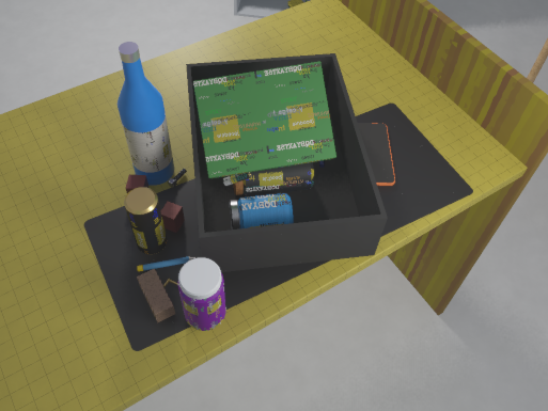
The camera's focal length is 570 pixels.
depth to the bottle near <143, 120> (inches): 36.6
the pen near <163, 264> distance from viewpoint (inches): 38.3
the pen near <163, 264> to the box near <156, 295> straight line (inches): 2.8
